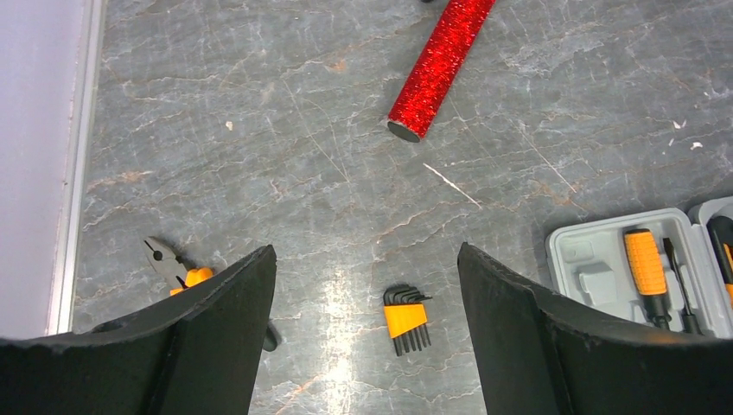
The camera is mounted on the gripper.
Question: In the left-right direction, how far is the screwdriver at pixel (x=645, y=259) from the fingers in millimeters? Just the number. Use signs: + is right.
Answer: +234

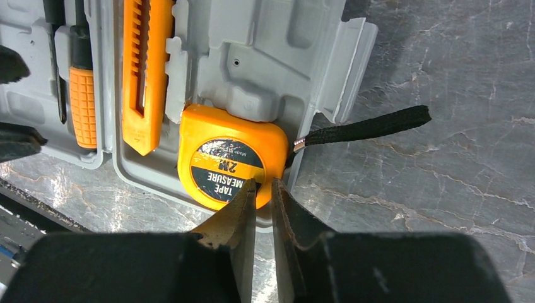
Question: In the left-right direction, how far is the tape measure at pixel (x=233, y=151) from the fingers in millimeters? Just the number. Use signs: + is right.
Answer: -17

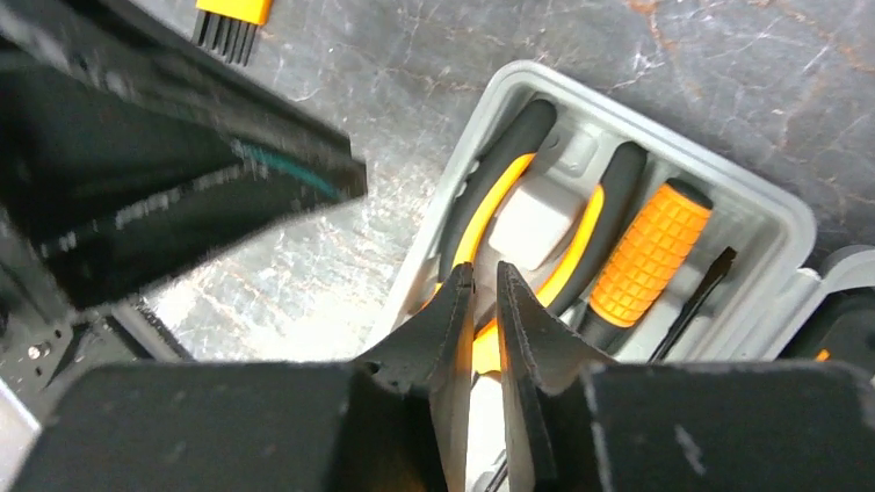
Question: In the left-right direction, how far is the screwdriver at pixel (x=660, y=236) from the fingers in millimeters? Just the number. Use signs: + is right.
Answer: +59

